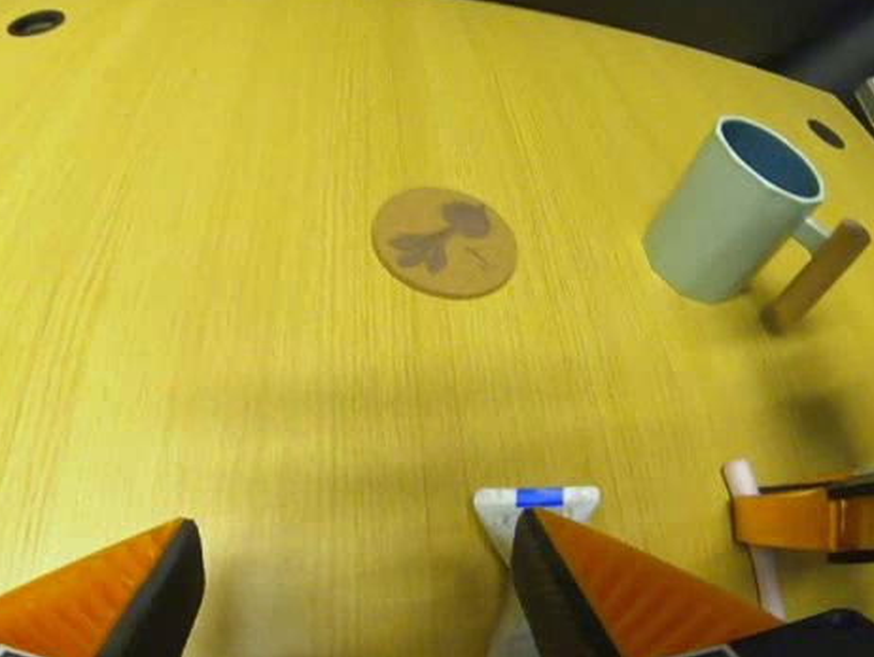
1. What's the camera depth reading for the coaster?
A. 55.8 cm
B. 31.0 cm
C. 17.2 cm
B
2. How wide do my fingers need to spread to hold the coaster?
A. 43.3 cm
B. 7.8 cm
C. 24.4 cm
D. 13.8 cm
B
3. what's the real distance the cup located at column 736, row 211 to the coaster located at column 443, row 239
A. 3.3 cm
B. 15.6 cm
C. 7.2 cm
B
